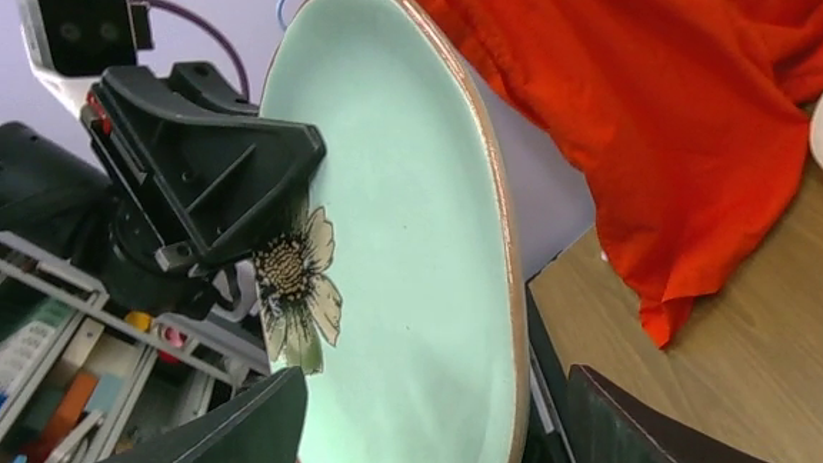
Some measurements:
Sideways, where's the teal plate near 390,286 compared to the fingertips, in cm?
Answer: left: 1.6 cm
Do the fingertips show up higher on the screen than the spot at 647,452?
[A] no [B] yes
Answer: B
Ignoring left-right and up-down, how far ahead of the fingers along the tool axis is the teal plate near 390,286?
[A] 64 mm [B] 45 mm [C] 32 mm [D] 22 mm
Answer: B
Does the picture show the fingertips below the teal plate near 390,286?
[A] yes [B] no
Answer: A
